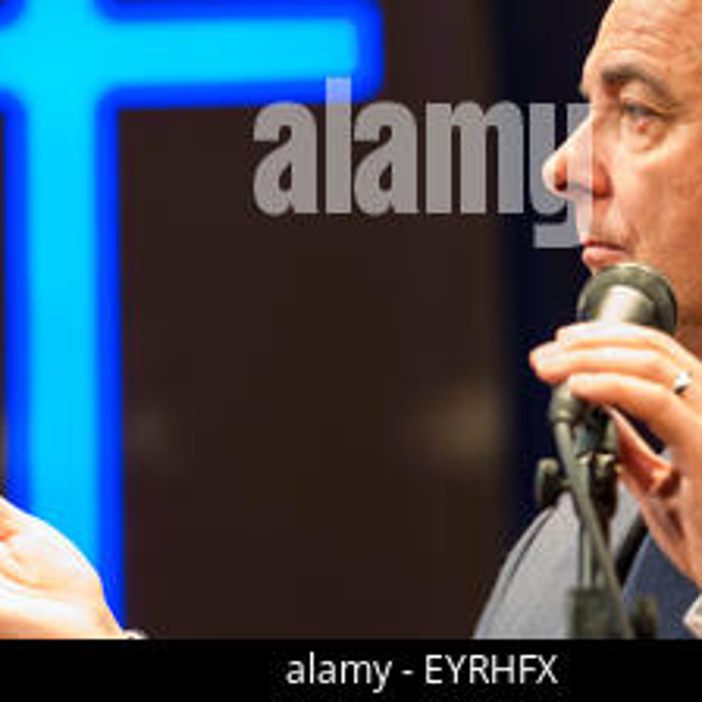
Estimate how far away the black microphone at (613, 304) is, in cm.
347.5
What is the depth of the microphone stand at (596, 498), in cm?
338.3
